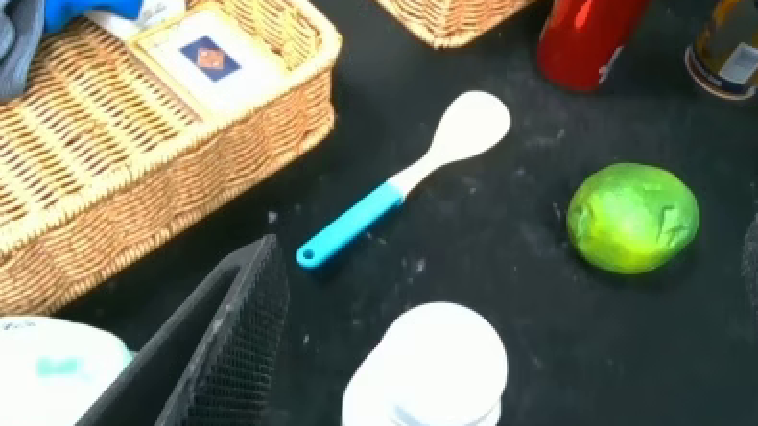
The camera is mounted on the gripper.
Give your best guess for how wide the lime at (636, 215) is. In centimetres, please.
I'd put it at 7.1 centimetres.
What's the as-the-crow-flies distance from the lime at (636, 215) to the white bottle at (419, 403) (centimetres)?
Just about 21.1 centimetres.
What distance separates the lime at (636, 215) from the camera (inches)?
The depth is 13.7 inches.
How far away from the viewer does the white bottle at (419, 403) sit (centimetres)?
I'd estimate 18.3 centimetres.
